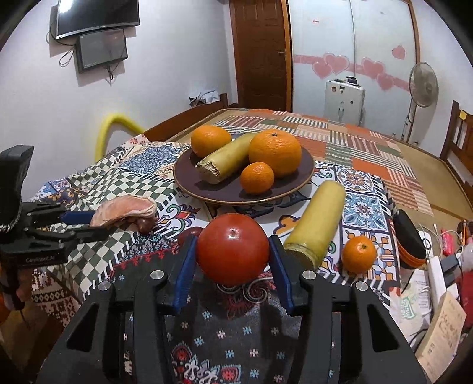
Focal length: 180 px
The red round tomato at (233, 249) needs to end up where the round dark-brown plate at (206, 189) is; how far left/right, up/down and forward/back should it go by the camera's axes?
0.031 m left, 0.037 m up and 0.122 m forward.
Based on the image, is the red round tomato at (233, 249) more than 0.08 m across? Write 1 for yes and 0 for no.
0
